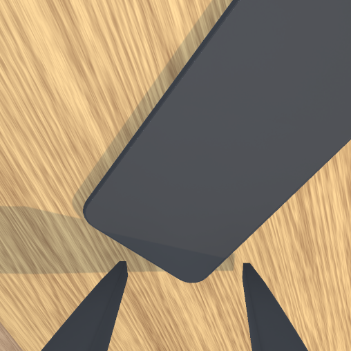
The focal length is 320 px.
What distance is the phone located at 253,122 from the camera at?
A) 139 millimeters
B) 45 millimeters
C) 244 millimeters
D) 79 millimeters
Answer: A) 139 millimeters
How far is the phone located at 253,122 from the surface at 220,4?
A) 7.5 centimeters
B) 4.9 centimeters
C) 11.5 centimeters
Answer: B) 4.9 centimeters
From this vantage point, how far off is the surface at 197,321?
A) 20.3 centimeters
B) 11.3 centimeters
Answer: A) 20.3 centimeters
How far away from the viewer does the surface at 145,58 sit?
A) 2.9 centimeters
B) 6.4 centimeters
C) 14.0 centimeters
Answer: C) 14.0 centimeters
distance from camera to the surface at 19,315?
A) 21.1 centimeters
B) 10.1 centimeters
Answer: A) 21.1 centimeters
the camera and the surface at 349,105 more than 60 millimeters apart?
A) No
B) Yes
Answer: B) Yes
